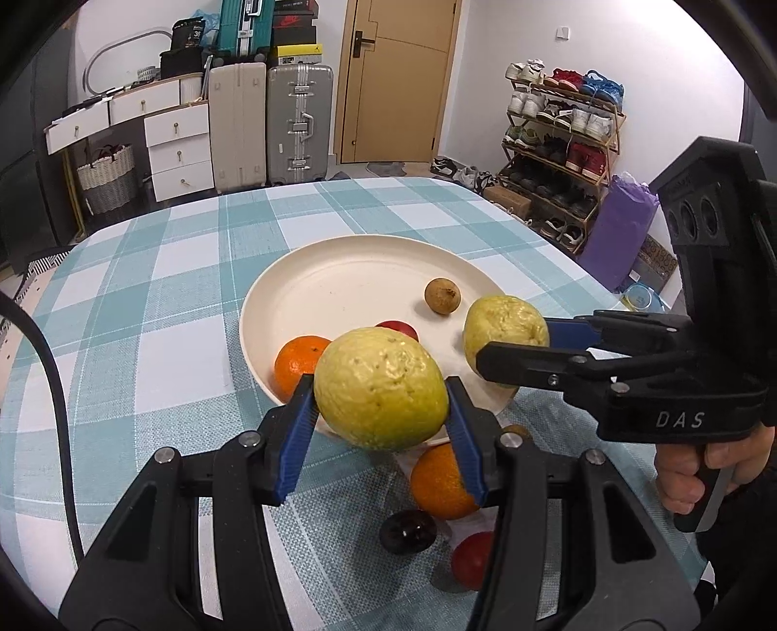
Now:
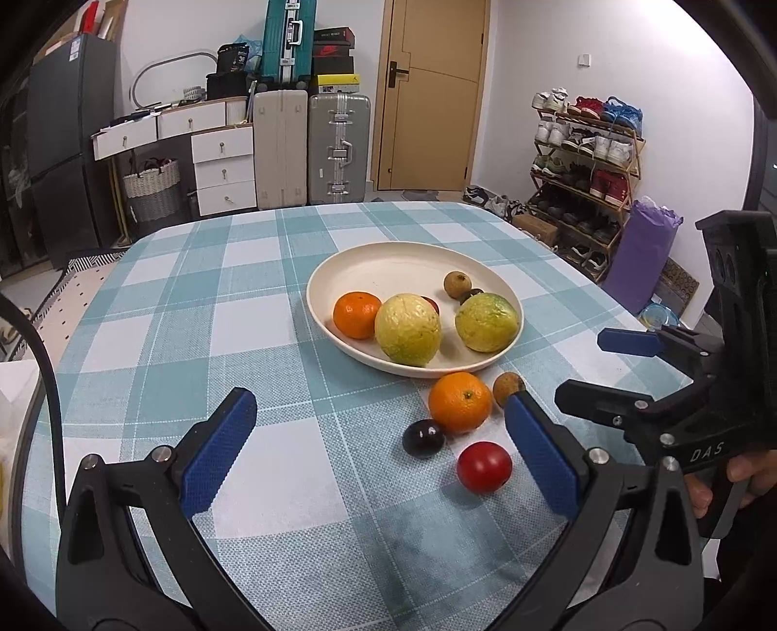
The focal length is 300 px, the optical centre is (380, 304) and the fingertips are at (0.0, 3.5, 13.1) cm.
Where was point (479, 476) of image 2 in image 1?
[477, 571]
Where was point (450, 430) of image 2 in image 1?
[441, 517]
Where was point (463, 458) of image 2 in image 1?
[458, 554]
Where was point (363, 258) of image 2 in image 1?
[318, 259]
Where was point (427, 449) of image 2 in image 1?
[412, 548]
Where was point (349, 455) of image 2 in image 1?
[314, 553]
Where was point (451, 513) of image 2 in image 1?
[445, 608]
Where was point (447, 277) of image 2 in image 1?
[429, 288]
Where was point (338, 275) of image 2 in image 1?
[286, 285]
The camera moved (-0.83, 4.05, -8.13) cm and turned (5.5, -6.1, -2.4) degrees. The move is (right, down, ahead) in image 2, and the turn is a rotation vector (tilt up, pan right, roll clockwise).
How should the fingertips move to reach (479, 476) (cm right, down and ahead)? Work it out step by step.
In image 1: (477, 571)
Lens distortion: too large to triangulate
Depth by eye ~ 15.6 cm
Right of the camera ~ 6.1 cm
Down from the camera ~ 10.7 cm
Offset = (right, down, depth) - fingertips = (6.1, 10.7, 15.6) - (0.0, 3.5, 13.1) = (6.1, 7.2, 2.5) cm
If I closed now, would that point be between the fingertips? no
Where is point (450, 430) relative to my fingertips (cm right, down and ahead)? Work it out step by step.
In image 1: (441, 517)
Lens distortion: too large to triangulate
Depth by eye ~ 19.6 cm
Right of the camera ~ 5.0 cm
Down from the camera ~ 9.0 cm
Offset = (right, down, depth) - fingertips = (5.0, 9.0, 19.6) - (0.0, 3.5, 13.1) = (5.0, 5.5, 6.5) cm
If I closed now, would that point be between the fingertips? no
